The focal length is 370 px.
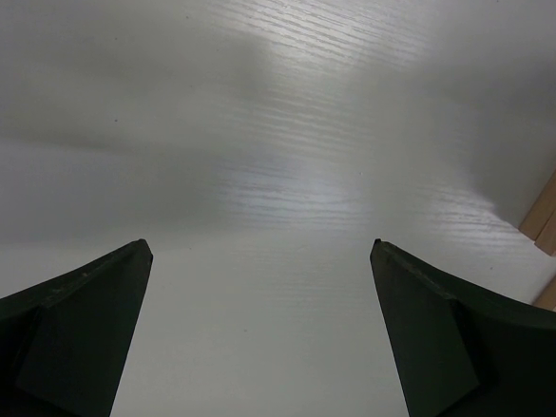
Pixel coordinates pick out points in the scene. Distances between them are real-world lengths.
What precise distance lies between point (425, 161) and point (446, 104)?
0.033 meters

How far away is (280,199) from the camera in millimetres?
212

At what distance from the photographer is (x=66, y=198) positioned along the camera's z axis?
0.604 feet

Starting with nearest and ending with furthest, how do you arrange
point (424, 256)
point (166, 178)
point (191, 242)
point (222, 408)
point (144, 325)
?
point (166, 178)
point (191, 242)
point (144, 325)
point (424, 256)
point (222, 408)

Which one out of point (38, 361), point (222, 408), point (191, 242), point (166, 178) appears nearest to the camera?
point (38, 361)

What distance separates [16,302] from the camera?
0.281 feet

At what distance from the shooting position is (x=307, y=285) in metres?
0.249

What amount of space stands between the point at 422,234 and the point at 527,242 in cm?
9.3

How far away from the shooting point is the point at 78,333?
9.7cm

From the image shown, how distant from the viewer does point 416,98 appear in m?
0.198

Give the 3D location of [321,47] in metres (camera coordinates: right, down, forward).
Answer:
(0.021, -0.076, 0.174)

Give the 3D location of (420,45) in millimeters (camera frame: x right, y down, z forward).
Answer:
(71, -81, 184)

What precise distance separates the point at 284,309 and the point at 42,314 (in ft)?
0.619

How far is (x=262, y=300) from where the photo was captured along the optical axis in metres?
0.248

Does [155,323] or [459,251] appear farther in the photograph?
[459,251]

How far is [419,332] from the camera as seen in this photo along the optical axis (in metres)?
0.103

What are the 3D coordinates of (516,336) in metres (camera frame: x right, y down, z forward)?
(0.039, 0.021, 0.062)

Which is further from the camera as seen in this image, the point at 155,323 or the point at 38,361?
the point at 155,323

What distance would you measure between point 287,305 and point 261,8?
0.593 ft

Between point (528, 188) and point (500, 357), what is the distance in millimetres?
227

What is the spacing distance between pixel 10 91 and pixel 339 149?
156 millimetres

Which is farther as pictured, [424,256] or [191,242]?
[424,256]

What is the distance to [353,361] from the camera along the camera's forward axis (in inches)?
11.90
